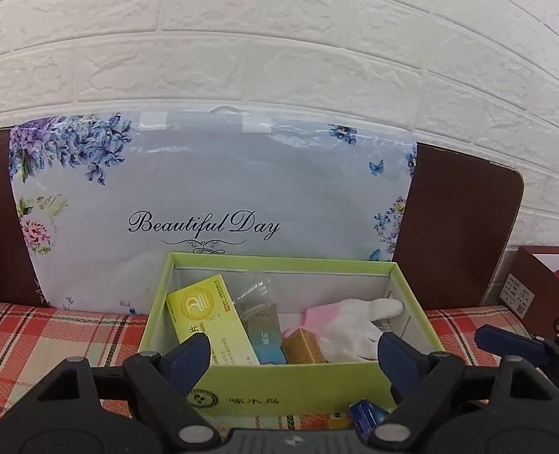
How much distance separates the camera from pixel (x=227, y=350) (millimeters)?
299 mm
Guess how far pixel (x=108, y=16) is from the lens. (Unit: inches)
10.6 in
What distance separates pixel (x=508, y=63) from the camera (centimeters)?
33.5 cm
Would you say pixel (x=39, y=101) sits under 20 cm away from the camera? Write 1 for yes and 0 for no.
0
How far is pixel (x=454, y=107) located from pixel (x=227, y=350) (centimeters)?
38.9 cm
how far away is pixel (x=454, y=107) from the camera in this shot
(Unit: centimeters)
36.1 cm
